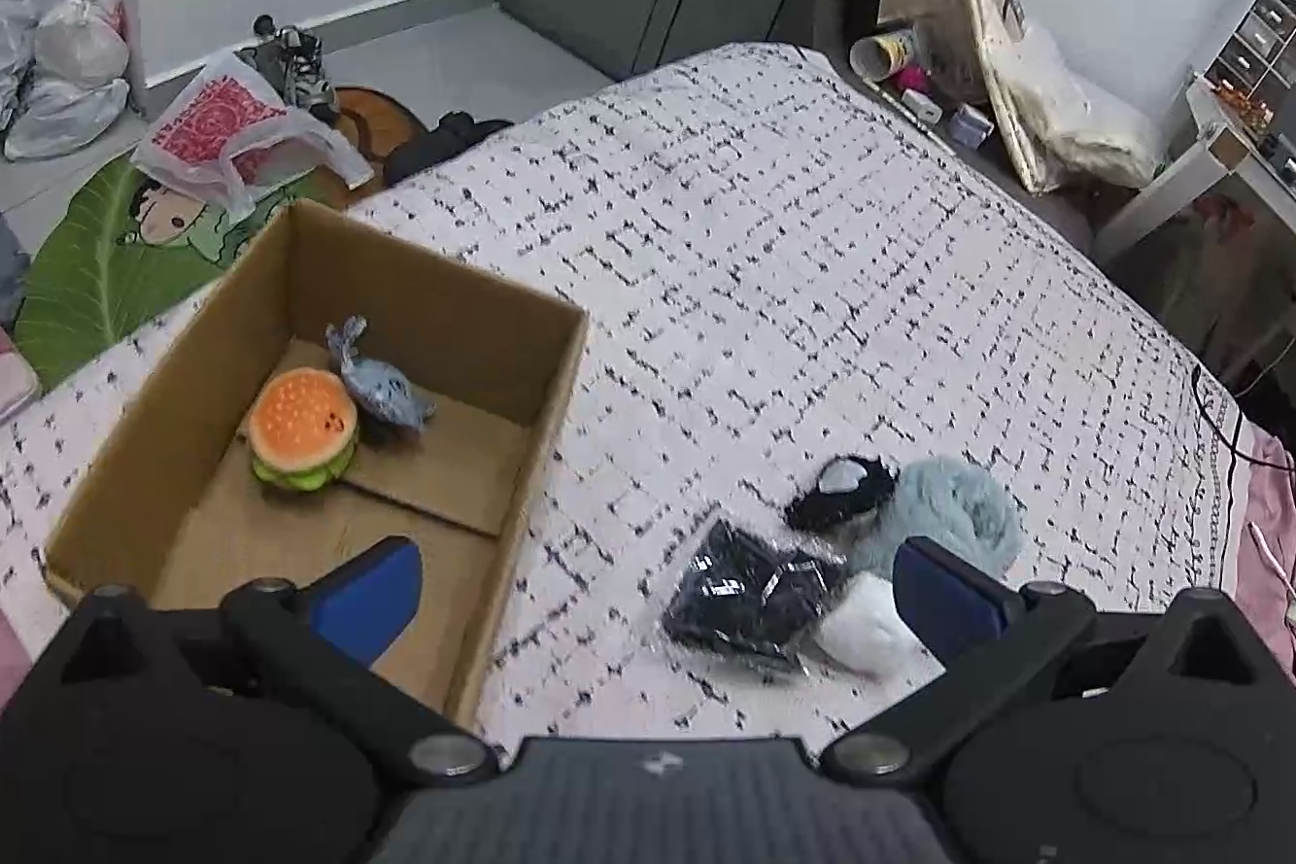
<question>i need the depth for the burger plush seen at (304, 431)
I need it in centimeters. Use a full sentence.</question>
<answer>Along the camera's viewing axis, the burger plush seen at (304, 431) is 29.0 centimeters out.</answer>
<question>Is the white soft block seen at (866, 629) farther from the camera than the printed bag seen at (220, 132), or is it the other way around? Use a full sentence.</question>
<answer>In terms of distance to the camera, between the white soft block seen at (866, 629) and the printed bag seen at (220, 132) the larger belongs to the printed bag.</answer>
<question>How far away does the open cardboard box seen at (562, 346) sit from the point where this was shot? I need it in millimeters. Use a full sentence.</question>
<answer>Looking through the camera, the open cardboard box seen at (562, 346) is about 322 millimeters away.</answer>
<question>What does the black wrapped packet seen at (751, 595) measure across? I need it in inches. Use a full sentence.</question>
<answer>The physical width of the black wrapped packet seen at (751, 595) comes out to 2.7 inches.</answer>
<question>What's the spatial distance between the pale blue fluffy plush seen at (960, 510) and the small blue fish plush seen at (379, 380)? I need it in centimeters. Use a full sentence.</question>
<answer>The distance from the pale blue fluffy plush seen at (960, 510) to the small blue fish plush seen at (379, 380) is 29.0 centimeters.</answer>
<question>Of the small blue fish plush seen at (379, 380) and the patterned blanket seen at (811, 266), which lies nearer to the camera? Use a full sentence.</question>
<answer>Of the small blue fish plush seen at (379, 380) and the patterned blanket seen at (811, 266), the one in front from the camera's view is the small blue fish plush.</answer>
